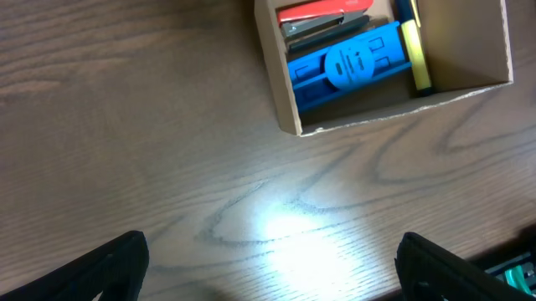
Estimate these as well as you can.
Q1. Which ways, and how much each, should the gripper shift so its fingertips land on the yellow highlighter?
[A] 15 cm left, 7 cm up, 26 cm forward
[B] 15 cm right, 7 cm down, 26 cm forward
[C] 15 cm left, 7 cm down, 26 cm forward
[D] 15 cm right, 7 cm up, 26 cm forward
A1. D

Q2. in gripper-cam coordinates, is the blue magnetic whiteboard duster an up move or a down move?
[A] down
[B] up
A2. B

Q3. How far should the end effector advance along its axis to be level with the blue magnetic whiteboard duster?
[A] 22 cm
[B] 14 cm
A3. A

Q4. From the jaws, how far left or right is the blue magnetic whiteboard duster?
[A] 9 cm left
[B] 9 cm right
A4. B

